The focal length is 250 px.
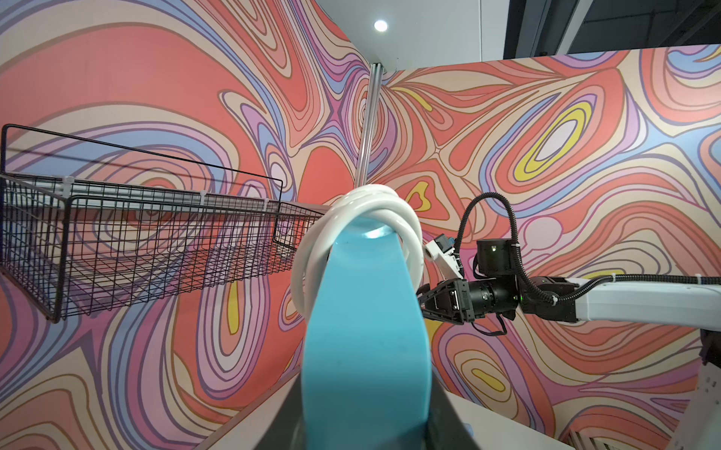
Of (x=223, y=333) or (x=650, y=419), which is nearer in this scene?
(x=223, y=333)

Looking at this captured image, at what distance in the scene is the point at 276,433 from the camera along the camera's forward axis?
0.205ft

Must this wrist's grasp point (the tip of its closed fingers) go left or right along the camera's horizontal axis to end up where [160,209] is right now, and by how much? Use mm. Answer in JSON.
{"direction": "left", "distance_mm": 285}

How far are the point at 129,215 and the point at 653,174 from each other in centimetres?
107.4

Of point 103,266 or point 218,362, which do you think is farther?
point 218,362

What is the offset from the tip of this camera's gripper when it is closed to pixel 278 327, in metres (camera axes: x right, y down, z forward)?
(-0.227, 0.220, 0.593)

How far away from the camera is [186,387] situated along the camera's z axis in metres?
0.475

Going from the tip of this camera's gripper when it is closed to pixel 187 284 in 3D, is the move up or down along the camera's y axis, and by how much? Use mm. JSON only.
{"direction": "down", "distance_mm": 55}

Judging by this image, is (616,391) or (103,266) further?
(616,391)

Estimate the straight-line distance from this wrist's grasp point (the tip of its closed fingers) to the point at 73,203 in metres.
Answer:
0.384

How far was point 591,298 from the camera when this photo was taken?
400 millimetres

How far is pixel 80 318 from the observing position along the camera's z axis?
33.5cm

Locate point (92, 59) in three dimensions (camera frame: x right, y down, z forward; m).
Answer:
(-0.335, -0.189, 0.312)

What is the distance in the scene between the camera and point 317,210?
2.374 ft

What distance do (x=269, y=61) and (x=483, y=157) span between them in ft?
2.050

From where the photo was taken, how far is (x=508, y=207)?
46.6 cm

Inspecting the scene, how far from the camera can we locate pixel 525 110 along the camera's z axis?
71.3 centimetres

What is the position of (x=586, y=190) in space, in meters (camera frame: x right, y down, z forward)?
(0.587, -0.077, 0.659)

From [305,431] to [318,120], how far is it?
73.2 cm

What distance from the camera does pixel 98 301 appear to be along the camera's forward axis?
348 millimetres

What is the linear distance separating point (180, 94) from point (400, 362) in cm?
50.9

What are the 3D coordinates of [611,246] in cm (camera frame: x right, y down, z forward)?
(63.4, 5.9, 64.0)

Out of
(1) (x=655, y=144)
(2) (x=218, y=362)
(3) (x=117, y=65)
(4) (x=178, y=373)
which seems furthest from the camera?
(1) (x=655, y=144)

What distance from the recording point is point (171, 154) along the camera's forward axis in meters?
0.404

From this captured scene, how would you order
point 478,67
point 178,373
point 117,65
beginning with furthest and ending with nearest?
1. point 478,67
2. point 178,373
3. point 117,65

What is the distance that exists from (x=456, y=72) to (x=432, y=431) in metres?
0.925

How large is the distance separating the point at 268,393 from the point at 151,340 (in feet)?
1.162
